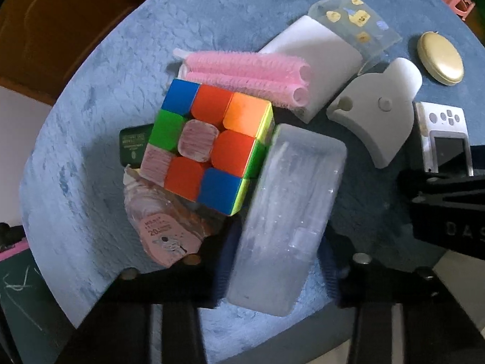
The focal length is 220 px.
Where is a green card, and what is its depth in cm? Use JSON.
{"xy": [135, 140], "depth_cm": 11.2}
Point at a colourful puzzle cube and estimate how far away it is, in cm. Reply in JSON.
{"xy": [210, 144], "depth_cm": 9.4}
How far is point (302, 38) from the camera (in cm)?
12.1
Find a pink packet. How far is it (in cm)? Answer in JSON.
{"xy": [161, 223], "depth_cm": 11.0}
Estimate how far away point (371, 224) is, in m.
0.138
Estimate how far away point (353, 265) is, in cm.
7.3
